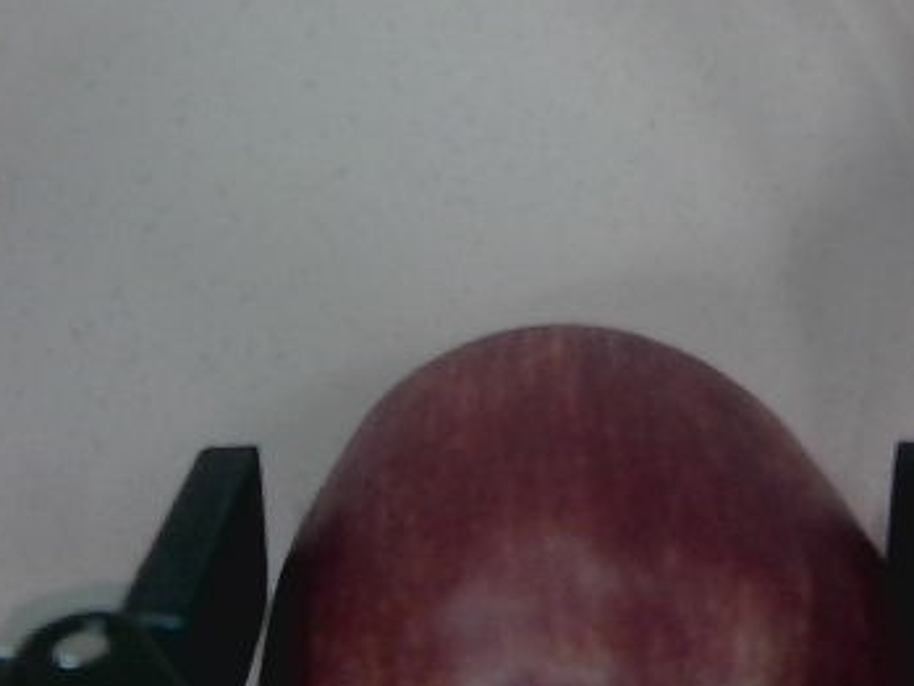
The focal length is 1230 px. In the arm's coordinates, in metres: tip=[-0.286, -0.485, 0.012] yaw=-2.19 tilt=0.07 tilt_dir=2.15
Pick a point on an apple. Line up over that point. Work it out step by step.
Apple: pixel (580, 595)
Spot straight below the gripper: (576, 494)
Gap right in the picture ≈ -0.001 m
Gap up in the picture ≈ 0.013 m (as if seen from straight overhead; perspective puts the point's pixel below the landing spot)
Picture right, in the arm's axes = (cos(yaw), sin(yaw)) = (cos(-2.19), sin(-2.19)) = (-0.580, -0.814)
Picture up, in the arm's axes = (-sin(yaw), cos(yaw)) = (0.814, -0.580)
Move = gap right × picture right + gap up × picture up = -0.001 × (-0.580, -0.814) + 0.013 × (0.814, -0.580) = (0.011, -0.007) m
Goal = tip + move = (-0.286, -0.485) + (0.011, -0.007) = (-0.275, -0.492) m
Length of the move = √(0.011² + (-0.007)²) = 0.013 m
Lined up to begin with (within 0.02 m)? 0.013 < 0.02, so yes
